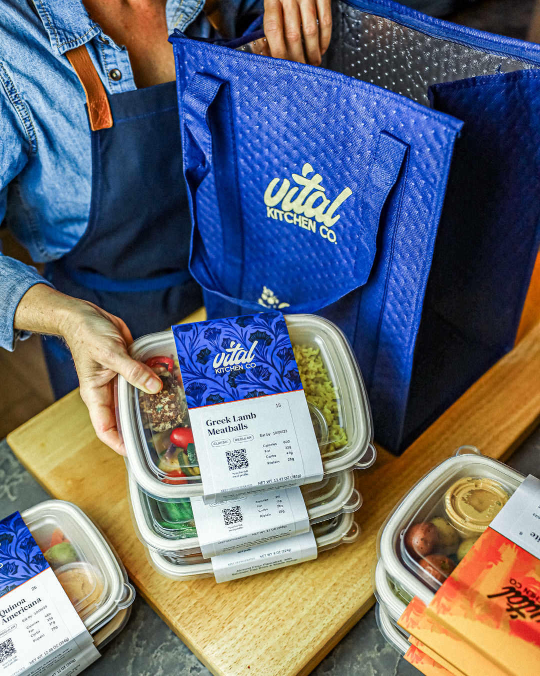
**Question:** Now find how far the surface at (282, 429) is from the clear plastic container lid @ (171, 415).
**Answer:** 94 millimetres

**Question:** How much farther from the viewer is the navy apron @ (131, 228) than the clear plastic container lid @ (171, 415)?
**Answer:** 239 millimetres

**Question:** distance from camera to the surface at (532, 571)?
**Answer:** 573 millimetres

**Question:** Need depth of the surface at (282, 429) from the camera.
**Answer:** 625 millimetres

